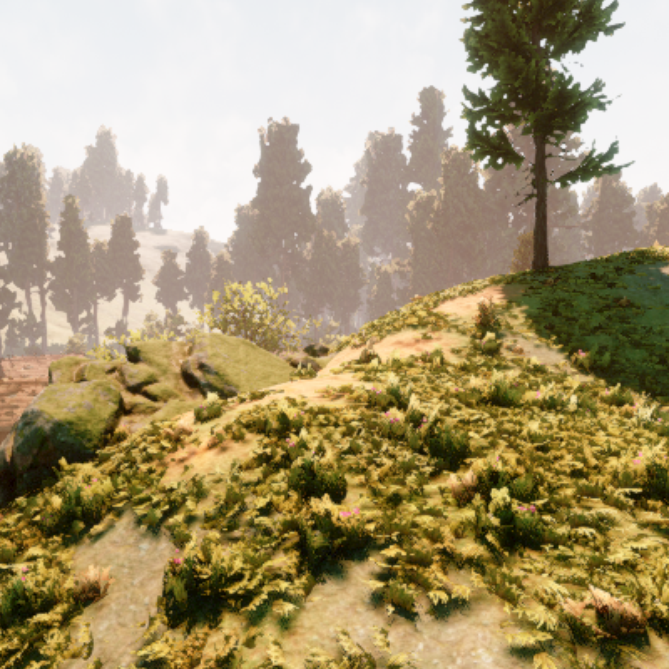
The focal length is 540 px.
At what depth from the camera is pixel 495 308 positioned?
16349 millimetres

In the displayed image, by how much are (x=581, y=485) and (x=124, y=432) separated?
708 cm

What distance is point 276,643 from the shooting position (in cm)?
407

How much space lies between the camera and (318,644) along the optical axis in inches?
160

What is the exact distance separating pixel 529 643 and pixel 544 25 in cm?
2259

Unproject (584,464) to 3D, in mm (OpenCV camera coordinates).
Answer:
(2680, 1452, 6262)

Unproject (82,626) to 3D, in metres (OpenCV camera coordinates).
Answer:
(-2.35, 2.74, 4.57)

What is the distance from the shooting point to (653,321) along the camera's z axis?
587 inches

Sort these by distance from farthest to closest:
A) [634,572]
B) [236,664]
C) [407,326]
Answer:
[407,326], [634,572], [236,664]

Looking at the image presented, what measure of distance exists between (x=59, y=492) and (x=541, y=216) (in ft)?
59.6

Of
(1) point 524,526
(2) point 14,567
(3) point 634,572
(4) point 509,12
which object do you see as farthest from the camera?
(4) point 509,12

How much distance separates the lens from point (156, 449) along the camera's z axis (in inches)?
296

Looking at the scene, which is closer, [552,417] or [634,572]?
[634,572]

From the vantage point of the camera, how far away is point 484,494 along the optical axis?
18.6 feet

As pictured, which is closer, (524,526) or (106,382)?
(524,526)

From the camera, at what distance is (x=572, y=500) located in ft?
17.9

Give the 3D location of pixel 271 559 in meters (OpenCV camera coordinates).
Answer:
(-0.61, 2.15, 4.93)

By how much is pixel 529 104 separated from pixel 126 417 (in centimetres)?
1715

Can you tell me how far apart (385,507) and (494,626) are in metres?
1.61

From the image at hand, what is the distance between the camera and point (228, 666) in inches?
156

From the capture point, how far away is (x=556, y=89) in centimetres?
1765

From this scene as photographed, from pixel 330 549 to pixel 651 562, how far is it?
2.59m

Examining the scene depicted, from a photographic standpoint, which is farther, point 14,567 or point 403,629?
point 14,567
